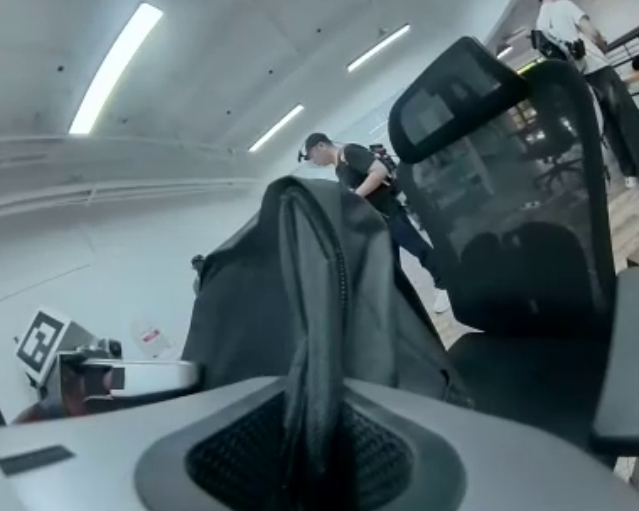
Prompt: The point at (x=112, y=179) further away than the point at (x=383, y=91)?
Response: nope

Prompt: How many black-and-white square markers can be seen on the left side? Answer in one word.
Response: One

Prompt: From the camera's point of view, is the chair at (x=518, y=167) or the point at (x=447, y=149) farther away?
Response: the point at (x=447, y=149)

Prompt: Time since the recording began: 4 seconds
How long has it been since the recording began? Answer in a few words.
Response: 4 seconds

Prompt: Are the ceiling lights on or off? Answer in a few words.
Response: They are on

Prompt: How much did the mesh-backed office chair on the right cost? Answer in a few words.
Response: Can't tell from the photo

